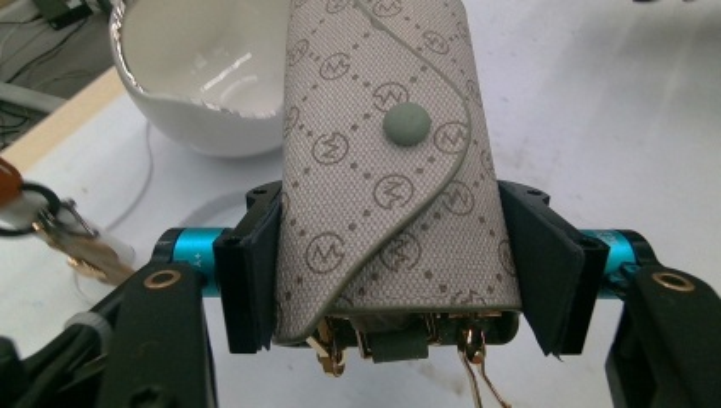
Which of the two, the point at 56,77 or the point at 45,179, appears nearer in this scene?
the point at 45,179

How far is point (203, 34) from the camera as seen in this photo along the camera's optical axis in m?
0.26

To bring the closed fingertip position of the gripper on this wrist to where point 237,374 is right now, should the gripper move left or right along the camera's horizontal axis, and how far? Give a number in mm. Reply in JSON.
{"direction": "left", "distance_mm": 78}

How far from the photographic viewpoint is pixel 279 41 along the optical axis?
281 mm

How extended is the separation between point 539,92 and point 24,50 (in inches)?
83.60

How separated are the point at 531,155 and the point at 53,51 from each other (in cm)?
201.5

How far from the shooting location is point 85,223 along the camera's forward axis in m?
0.20

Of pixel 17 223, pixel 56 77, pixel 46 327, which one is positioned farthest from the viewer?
pixel 56 77

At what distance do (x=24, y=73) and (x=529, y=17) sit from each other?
6.364 ft

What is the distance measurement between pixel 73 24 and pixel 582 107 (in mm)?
2136

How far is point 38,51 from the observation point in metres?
1.56

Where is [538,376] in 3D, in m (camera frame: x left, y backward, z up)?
(-0.091, -0.187, -0.088)

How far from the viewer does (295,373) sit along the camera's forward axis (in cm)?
20.0

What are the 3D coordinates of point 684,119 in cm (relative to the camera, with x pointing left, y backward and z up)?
(-23.2, -26.2, 6.1)

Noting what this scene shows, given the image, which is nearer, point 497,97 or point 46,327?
point 46,327

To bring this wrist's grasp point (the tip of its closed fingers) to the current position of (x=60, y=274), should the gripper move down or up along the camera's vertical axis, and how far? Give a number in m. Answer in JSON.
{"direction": "down", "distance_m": 0.040}

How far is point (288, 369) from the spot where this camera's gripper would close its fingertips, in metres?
0.13

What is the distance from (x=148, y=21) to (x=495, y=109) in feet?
0.80

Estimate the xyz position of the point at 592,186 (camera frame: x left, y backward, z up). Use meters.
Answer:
(-0.153, -0.242, 0.012)

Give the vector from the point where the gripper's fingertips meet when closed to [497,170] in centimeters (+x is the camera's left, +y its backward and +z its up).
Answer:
(-8.5, -14.2, 3.1)

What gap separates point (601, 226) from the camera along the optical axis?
8.91 inches

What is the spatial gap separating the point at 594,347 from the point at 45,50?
2.14 meters

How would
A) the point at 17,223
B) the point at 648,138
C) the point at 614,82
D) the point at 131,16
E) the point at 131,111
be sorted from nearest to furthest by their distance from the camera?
the point at 17,223 → the point at 131,16 → the point at 648,138 → the point at 614,82 → the point at 131,111

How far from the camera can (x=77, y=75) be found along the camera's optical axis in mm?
1446

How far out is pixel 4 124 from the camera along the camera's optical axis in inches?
52.83

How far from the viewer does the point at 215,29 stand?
0.26 metres
